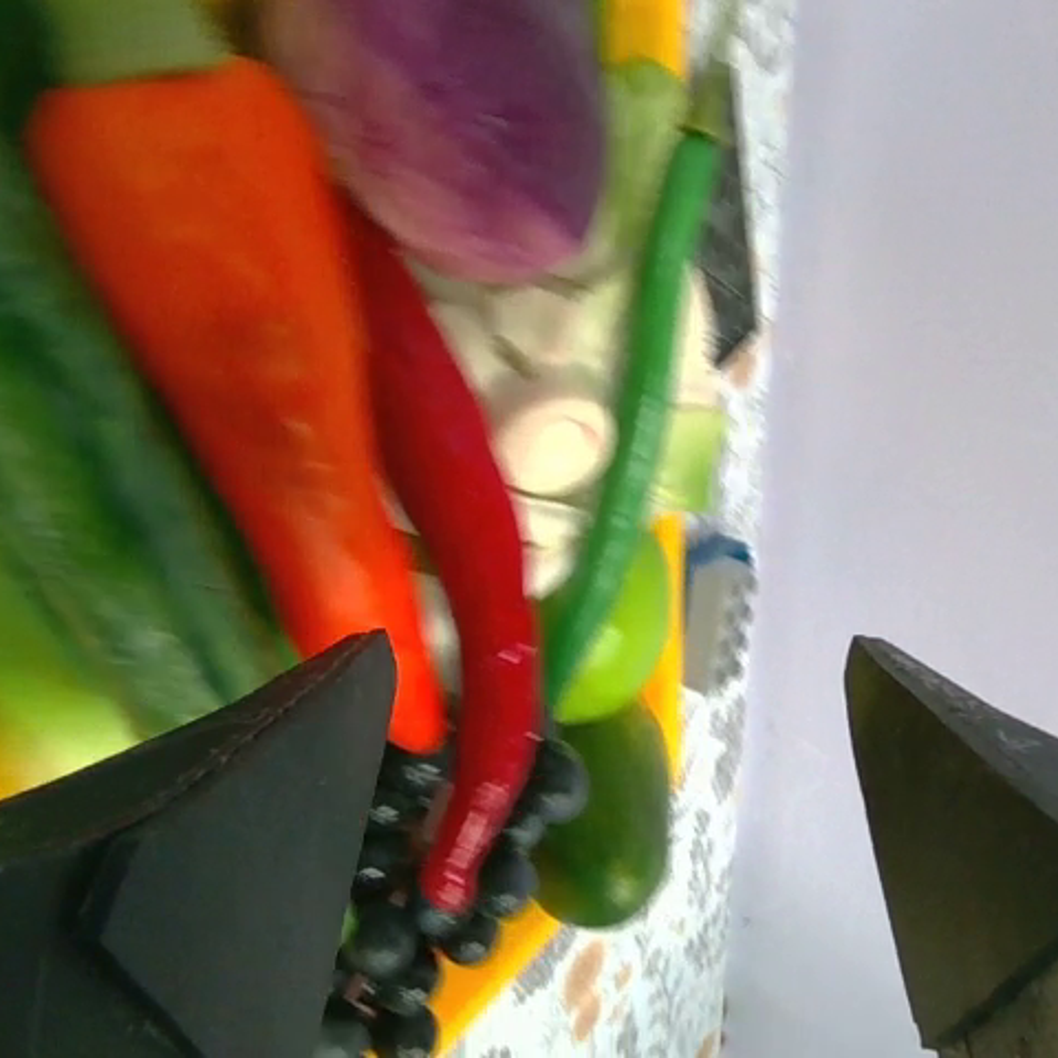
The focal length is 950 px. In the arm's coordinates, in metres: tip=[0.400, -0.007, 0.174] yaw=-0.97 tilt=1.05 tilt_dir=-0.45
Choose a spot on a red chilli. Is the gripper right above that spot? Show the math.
Red chilli: pixel (461, 552)
Where the gripper would land: (364, 567)
Offset right in the image ≈ 0.034 m
Offset up in the image ≈ -0.012 m
Image right, in the arm's axes = (cos(yaw), sin(yaw)) = (cos(-0.97), sin(-0.97)) = (0.565, -0.825)
Image up, in the arm's axes = (-sin(yaw), cos(yaw)) = (0.825, 0.565)
Move = offset right × image right + offset up × image up = 0.034 × (0.565, -0.825) + (-0.012) × (0.825, 0.565) = (0.009, -0.035) m
New position = tip + move = (0.400, -0.007) + (0.009, -0.035) = (0.409, -0.042) m
Distance to move = √(0.009² + (-0.035)²) = 0.036 m
Lined up (within 0.02 m)? 0.036 ≥ 0.02, so no
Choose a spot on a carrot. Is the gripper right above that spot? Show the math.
Carrot: pixel (241, 353)
Where the gripper would land: (364, 567)
Offset right in the image ≈ -0.017 m
Offset up in the image ≈ 0.043 m
Image right, in the arm's axes = (cos(yaw), sin(yaw)) = (cos(-0.97), sin(-0.97)) = (0.565, -0.825)
Image up, in the arm's axes = (-sin(yaw), cos(yaw)) = (0.825, 0.565)
Move = offset right × image right + offset up × image up = -0.017 × (0.565, -0.825) + 0.043 × (0.825, 0.565) = (0.026, 0.038) m
New position = tip + move = (0.400, -0.007) + (0.026, 0.038) = (0.426, 0.031) m
Distance to move = √(0.026² + 0.038²) = 0.046 m
Lined up (within 0.02 m)? 0.046 ≥ 0.02, so no
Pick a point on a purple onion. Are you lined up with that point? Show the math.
Purple onion: pixel (461, 113)
Where the gripper would land: (364, 567)
Offset right in the image ≈ 0.027 m
Offset up in the image ≈ 0.078 m
Image right, in the arm's axes = (cos(yaw), sin(yaw)) = (cos(-0.97), sin(-0.97)) = (0.565, -0.825)
Image up, in the arm's axes = (-sin(yaw), cos(yaw)) = (0.825, 0.565)
Move = offset right × image right + offset up × image up = 0.027 × (0.565, -0.825) + 0.078 × (0.825, 0.565) = (0.080, 0.022) m
New position = tip + move = (0.400, -0.007) + (0.080, 0.022) = (0.480, 0.015) m
Distance to move = √(0.080² + 0.022²) = 0.083 m
Lined up (within 0.02 m)? 0.083 ≥ 0.02, so no
